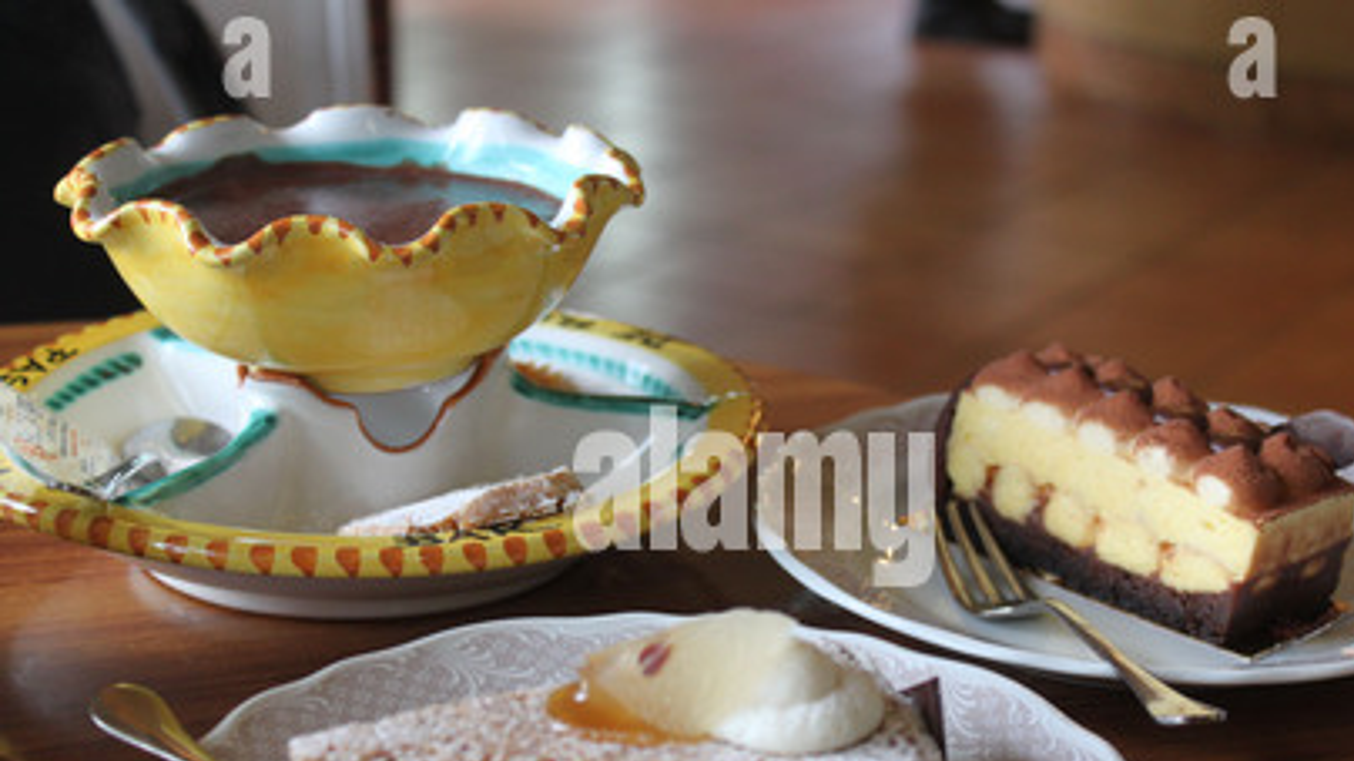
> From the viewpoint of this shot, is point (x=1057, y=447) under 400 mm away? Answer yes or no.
No.
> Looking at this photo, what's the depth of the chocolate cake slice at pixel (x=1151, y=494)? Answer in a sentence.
I'd estimate 600 mm.
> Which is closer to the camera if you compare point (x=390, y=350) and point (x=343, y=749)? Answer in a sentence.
Point (x=343, y=749) is nearer the lens.
